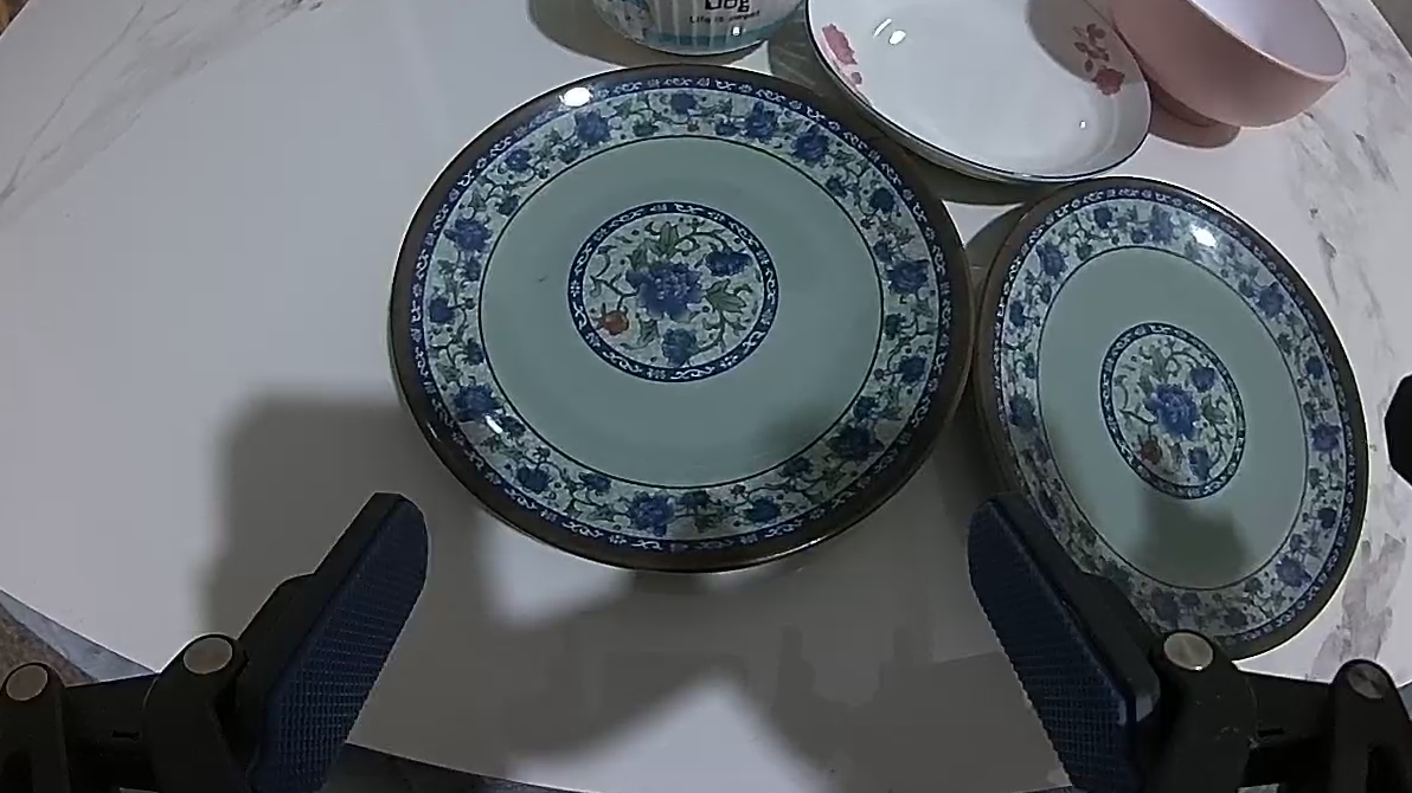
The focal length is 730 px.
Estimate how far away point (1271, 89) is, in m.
0.249
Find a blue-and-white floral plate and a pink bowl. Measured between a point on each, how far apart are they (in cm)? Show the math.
Blue-and-white floral plate: at (686, 309), depth ≈ 25.0 cm
Pink bowl: at (1225, 31), depth ≈ 24.1 cm
Gap across the image ≈ 26.3 cm
Depth gap = 25.0 − 24.1 = 0.9 cm
Distance = √(gap across the image² + depth gap²) = √(26.3² + 0.9²) = 26.3 cm
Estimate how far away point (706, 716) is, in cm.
18.8
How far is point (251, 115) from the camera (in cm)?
30.7
